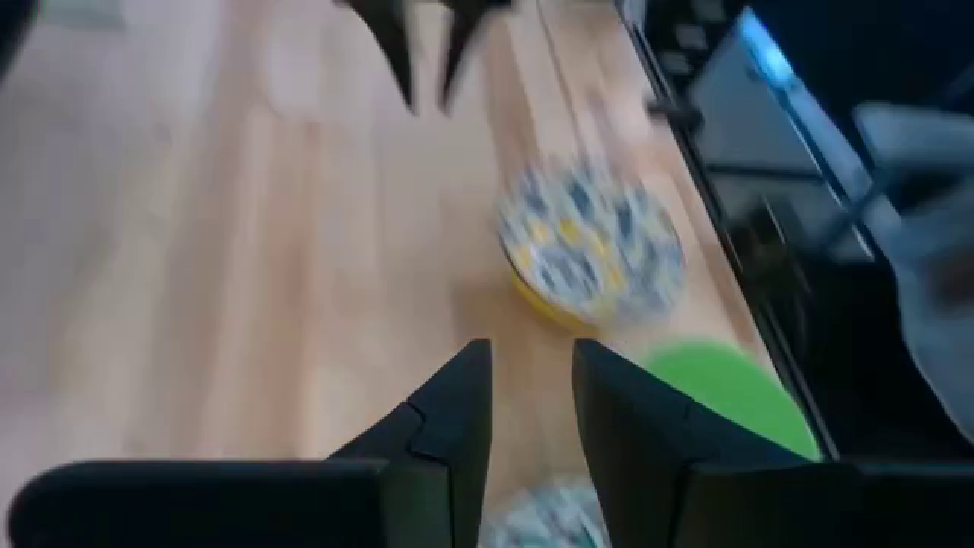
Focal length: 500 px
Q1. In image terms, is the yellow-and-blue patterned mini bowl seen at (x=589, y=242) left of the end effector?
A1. Nope.

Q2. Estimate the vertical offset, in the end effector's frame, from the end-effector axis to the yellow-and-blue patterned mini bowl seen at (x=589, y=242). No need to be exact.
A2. Move the gripper 4cm down.

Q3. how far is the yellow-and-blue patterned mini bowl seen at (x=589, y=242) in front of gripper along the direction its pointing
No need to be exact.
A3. The yellow-and-blue patterned mini bowl seen at (x=589, y=242): 25cm.

